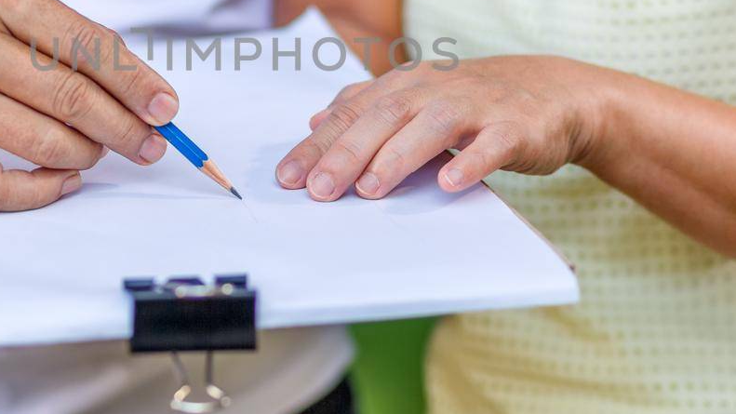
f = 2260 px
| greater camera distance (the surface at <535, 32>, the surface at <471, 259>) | surface at <535, 32> |
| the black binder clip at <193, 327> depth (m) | 0.79 |
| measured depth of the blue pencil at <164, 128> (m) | 0.88 |
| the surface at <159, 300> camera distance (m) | 0.78 |
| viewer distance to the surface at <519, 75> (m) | 0.93 |
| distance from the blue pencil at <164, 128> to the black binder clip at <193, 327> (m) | 0.12 |
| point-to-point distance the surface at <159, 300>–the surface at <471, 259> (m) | 0.12 |
